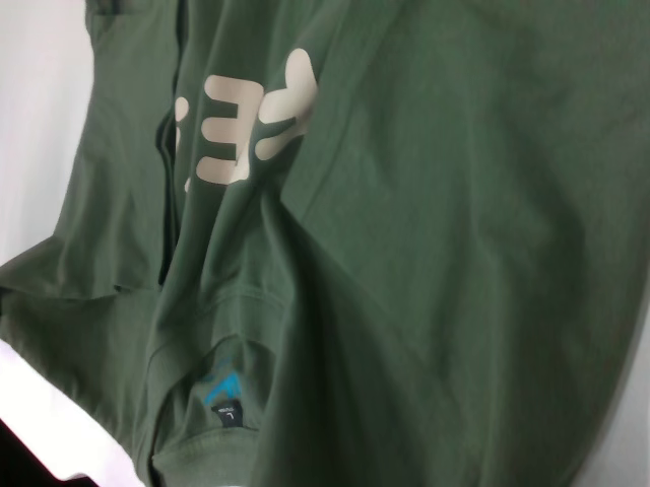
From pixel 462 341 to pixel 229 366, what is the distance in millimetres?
137

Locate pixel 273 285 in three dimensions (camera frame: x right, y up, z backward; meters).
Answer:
(-0.027, -0.019, -0.289)

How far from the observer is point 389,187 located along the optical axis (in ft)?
0.785

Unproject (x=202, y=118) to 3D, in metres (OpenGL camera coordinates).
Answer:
(-0.065, 0.065, -0.313)

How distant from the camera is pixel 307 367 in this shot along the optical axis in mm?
255

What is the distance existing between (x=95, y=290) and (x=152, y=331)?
0.094m

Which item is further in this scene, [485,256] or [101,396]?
[101,396]

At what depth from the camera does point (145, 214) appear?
0.367m

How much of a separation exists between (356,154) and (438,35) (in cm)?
5.5

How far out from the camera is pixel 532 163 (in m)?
0.197

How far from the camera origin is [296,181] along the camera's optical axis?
10.94 inches

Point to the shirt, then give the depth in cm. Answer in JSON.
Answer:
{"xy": [427, 233], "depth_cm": 22.8}

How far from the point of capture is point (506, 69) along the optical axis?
20.4 cm

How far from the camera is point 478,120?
211 millimetres

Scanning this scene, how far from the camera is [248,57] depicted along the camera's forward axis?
0.310 meters

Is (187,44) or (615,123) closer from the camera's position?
(615,123)

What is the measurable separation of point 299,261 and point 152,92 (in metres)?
0.175

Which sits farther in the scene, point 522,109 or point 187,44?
point 187,44
